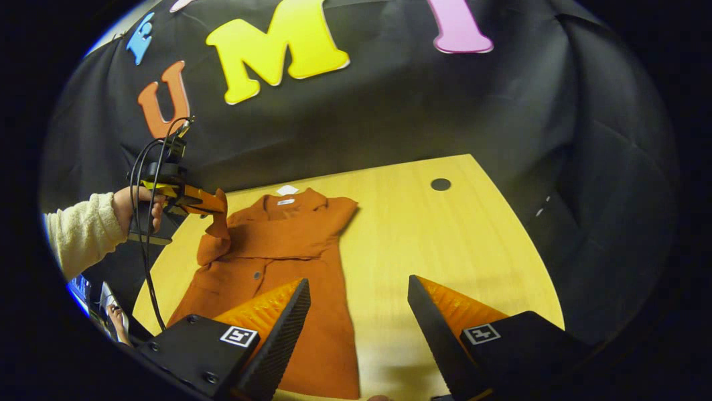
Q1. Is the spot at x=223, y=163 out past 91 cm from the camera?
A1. No.

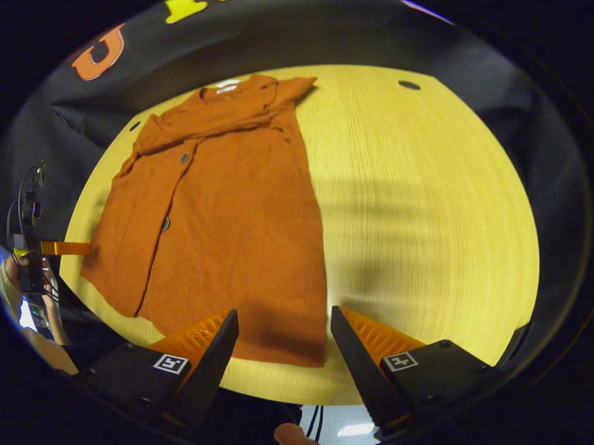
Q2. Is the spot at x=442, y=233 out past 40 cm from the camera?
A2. No.

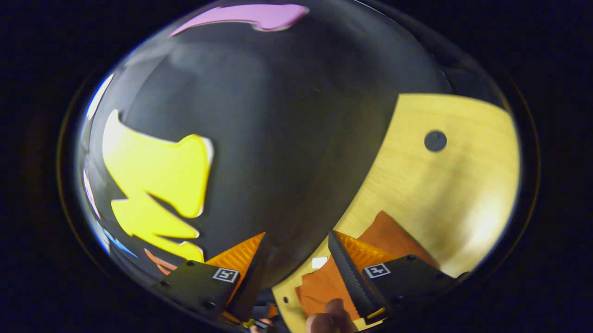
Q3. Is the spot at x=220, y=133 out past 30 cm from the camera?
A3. No.

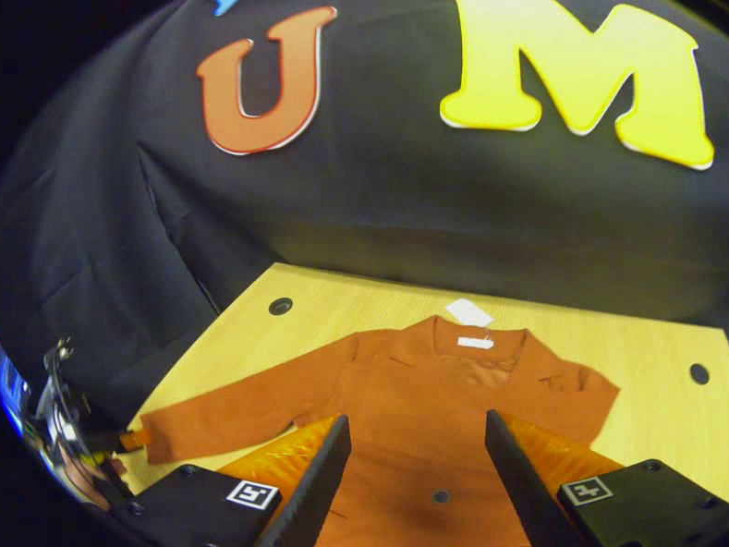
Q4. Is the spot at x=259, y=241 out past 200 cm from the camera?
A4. No.

